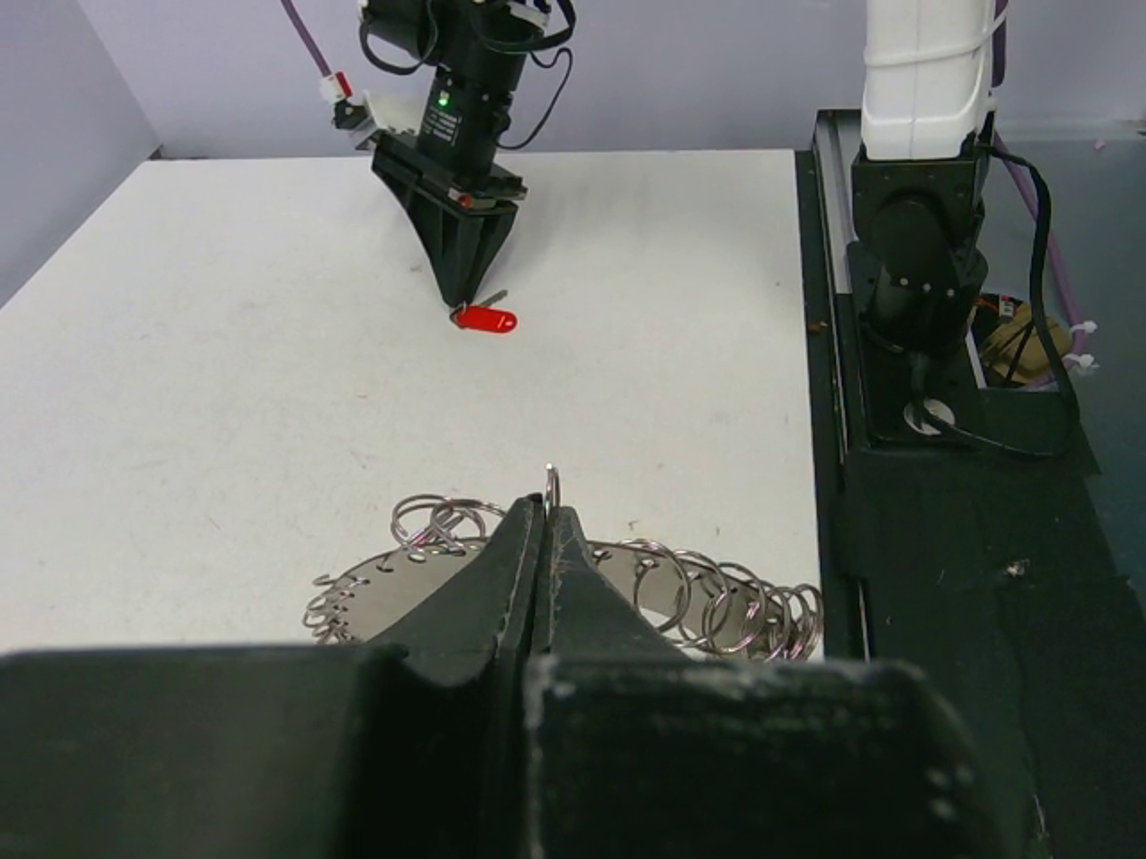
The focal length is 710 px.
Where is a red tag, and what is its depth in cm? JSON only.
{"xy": [491, 321], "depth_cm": 54.1}
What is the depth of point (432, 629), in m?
0.082
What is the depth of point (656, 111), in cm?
69.9
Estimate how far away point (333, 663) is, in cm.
3.4
